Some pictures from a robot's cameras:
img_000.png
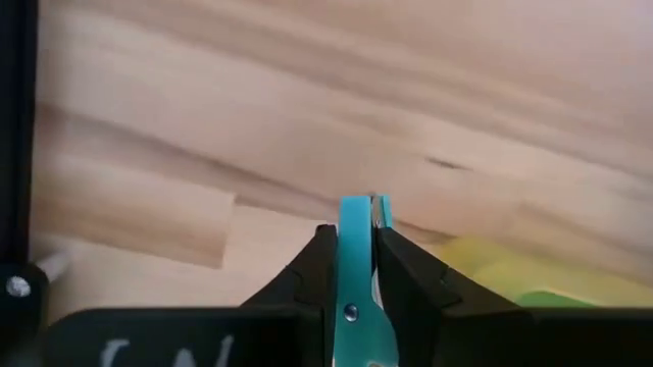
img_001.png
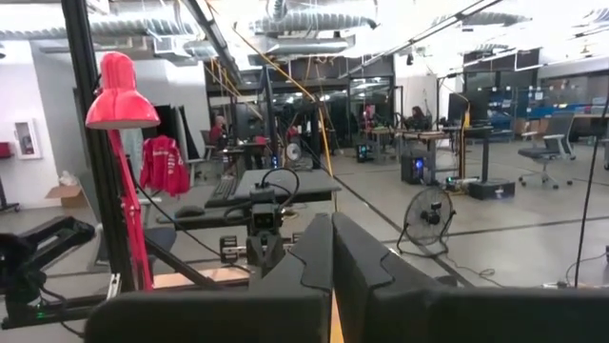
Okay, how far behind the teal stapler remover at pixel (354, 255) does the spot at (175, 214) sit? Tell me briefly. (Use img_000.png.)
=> The gap is 7.9 cm.
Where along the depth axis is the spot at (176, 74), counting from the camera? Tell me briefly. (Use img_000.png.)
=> Close to 15.8 cm.
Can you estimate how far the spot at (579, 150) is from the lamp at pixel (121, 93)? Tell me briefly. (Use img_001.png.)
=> Approximately 718.9 cm.
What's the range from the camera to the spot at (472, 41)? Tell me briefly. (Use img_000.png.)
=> About 16.6 cm from the camera.
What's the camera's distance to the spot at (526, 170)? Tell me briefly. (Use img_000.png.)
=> 18.8 cm, roughly.
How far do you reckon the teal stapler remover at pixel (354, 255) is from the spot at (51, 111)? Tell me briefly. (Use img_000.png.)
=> Close to 16.4 cm.
